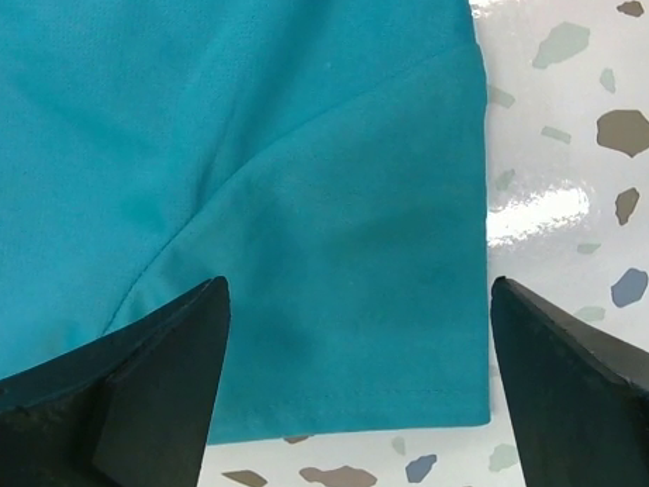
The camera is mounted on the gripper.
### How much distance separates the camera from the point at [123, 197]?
20.7 centimetres

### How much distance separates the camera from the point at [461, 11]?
18.0 centimetres

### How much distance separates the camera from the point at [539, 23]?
17.9 centimetres

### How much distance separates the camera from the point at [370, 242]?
20.3 centimetres

